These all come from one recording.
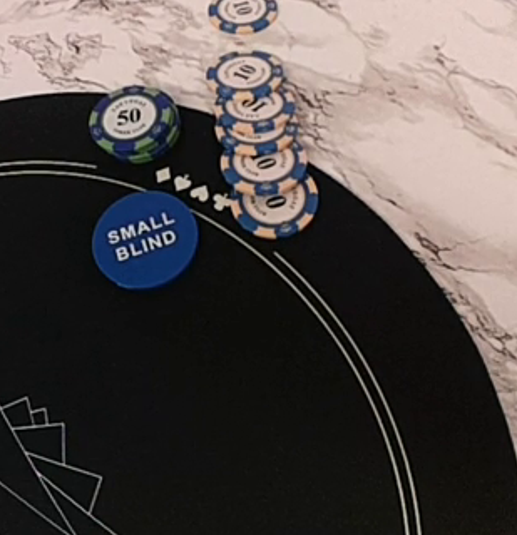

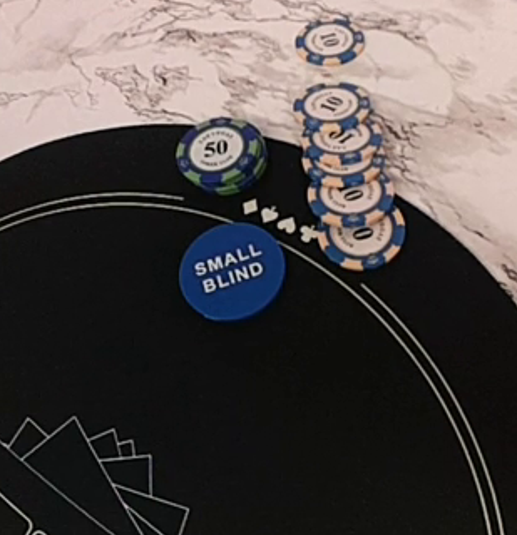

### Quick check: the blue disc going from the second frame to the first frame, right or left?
left

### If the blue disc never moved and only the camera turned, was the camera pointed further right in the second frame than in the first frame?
no

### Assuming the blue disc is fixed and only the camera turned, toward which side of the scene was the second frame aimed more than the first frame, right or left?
left

